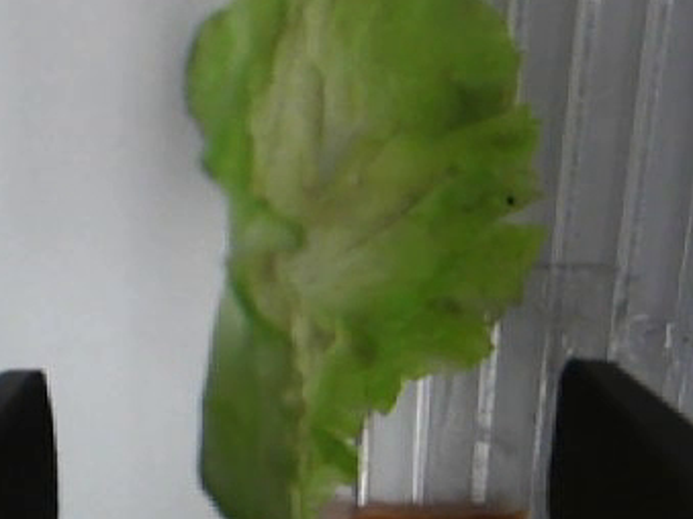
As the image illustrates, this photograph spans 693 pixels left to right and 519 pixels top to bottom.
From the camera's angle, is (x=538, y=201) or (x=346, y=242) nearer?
(x=346, y=242)

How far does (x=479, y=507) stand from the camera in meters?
0.197

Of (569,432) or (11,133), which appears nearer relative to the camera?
(569,432)

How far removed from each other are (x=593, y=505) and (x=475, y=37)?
0.079 meters

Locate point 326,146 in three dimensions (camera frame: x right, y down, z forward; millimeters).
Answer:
(-3, -16, 144)

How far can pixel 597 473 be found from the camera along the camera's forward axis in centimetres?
10.9

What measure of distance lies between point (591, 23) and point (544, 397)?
2.67 inches

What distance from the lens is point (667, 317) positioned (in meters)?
0.182

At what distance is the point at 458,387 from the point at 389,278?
1.26 inches

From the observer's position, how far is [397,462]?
195 mm

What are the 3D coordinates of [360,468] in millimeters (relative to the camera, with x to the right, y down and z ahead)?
(3, 39, 194)

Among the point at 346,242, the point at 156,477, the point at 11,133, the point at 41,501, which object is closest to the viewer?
the point at 41,501

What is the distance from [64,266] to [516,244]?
3.20 inches

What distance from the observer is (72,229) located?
18.1 centimetres

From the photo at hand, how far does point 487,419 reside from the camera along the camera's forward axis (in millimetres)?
191

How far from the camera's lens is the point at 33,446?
11.1 centimetres

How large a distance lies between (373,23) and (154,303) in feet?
0.230

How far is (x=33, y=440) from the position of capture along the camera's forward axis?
0.111 m

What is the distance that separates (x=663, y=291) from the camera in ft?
0.592

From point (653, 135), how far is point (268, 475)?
10.6 centimetres

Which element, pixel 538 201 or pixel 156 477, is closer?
pixel 538 201

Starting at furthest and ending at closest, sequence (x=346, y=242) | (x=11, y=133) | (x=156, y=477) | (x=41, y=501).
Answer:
(x=156, y=477)
(x=11, y=133)
(x=346, y=242)
(x=41, y=501)

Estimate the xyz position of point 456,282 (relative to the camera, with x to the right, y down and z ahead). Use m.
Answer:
(0.019, 0.004, 0.174)
